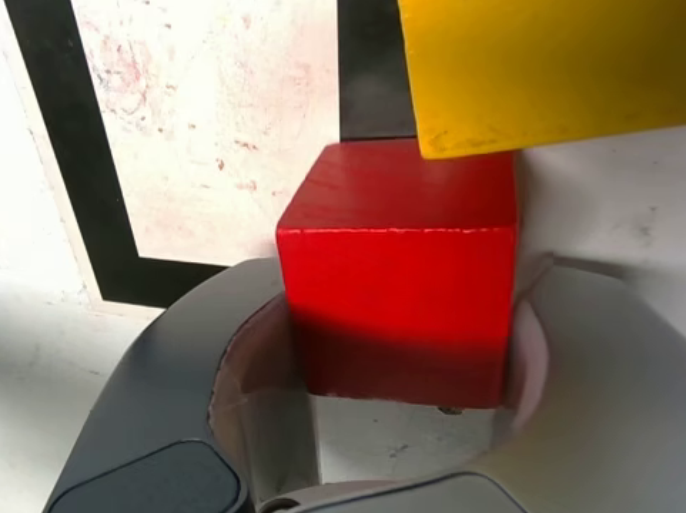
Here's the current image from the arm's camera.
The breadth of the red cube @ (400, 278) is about 4 centimetres.
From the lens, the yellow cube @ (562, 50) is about 7 centimetres away.
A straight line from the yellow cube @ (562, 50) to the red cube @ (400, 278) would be 4 centimetres long.
